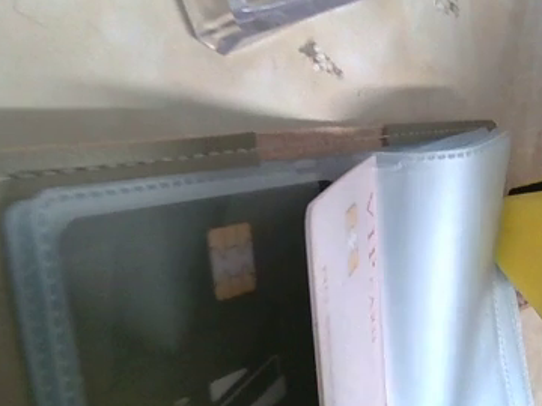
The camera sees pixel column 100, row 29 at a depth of 9.3 cm.
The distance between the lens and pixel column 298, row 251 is 10.3 cm.
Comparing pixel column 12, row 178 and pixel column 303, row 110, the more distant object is pixel column 303, row 110.
